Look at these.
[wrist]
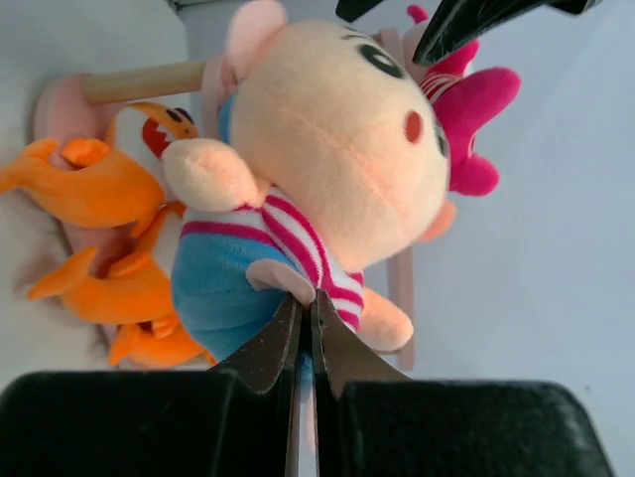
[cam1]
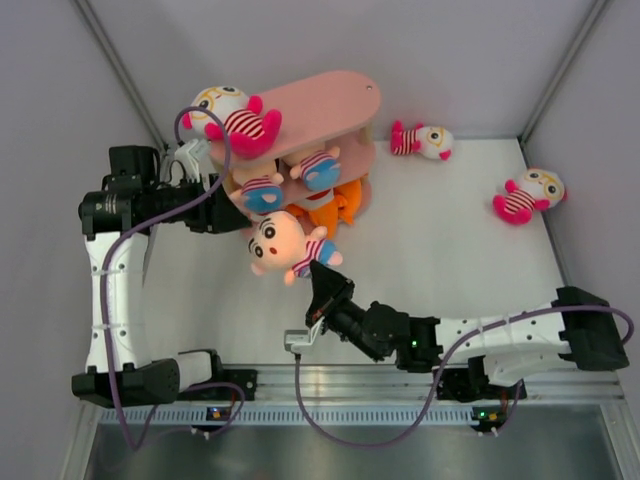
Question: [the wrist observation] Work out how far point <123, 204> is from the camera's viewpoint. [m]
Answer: ~0.384 meters

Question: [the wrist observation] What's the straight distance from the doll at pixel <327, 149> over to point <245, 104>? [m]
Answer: ~0.045 meters

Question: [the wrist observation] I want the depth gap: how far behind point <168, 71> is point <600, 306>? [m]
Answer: ~0.304 meters

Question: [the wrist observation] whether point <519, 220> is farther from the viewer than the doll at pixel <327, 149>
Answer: yes

